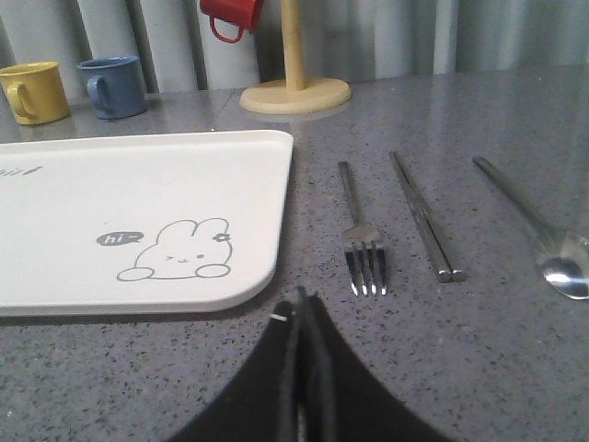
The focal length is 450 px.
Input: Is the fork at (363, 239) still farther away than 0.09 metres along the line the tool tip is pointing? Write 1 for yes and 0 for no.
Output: 1
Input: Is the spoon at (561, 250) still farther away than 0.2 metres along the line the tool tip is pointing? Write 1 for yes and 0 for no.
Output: 0
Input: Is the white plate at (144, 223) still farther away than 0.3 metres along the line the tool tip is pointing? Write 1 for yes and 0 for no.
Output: 0
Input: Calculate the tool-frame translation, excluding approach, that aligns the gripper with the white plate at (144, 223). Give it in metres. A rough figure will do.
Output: Shift 0.11 metres to the left and 0.05 metres down.
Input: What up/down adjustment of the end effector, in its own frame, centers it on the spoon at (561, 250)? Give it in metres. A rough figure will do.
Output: The TCP, moving up or down in the gripper's own frame to center on the spoon at (561, 250), needs to go 0.04 metres down.
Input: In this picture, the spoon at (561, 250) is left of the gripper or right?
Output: Pretty sure it's right.
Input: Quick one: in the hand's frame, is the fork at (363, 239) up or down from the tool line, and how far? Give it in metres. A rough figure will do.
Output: The up/down move of the end effector in its own frame that lines it up with the fork at (363, 239) is 0.04 metres down.
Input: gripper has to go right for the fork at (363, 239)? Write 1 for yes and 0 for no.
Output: 1
